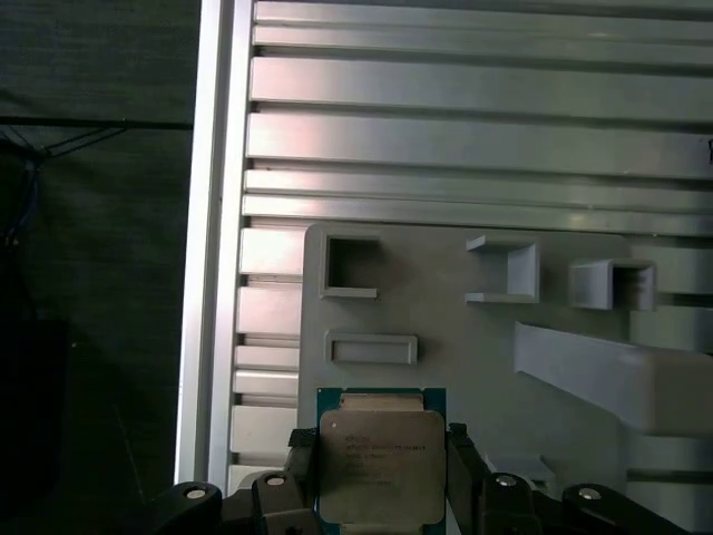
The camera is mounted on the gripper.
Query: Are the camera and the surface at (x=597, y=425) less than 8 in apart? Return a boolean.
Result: False
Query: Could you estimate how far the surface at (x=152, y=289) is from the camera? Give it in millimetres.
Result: I'd say 1160 mm.
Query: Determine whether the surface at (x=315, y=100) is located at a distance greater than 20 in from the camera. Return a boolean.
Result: False
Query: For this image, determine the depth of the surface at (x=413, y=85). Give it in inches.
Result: The depth is 12.0 in.
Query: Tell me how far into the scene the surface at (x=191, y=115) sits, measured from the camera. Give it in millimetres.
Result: It's about 1187 mm away.
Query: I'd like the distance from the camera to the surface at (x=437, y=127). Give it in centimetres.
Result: Depth: 30.4 cm.
